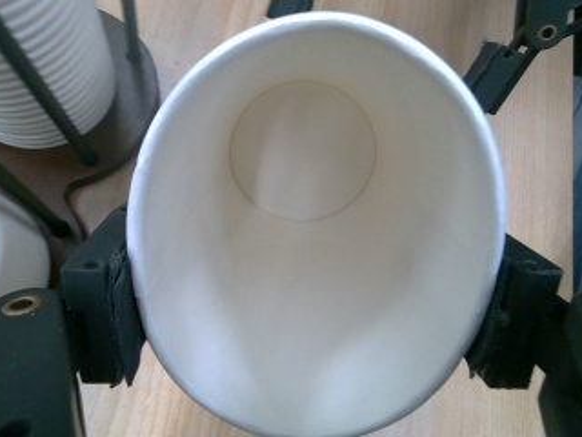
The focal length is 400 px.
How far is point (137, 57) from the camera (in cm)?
21.5
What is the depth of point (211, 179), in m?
0.106
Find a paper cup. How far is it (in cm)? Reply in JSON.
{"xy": [317, 226], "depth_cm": 13.1}
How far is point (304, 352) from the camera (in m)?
0.091
